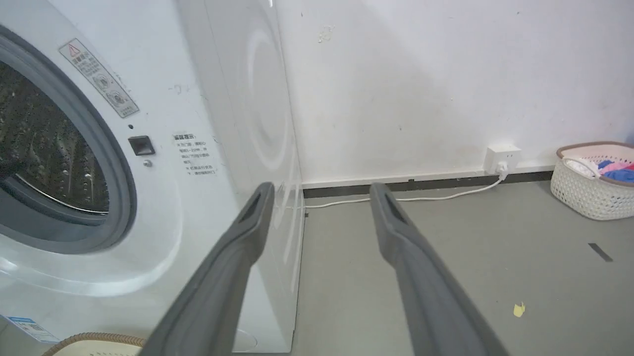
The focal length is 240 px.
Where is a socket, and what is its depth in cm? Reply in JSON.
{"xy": [501, 152], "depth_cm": 79.4}
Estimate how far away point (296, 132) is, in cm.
81.4
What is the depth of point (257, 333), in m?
0.44
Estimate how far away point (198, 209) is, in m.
0.28
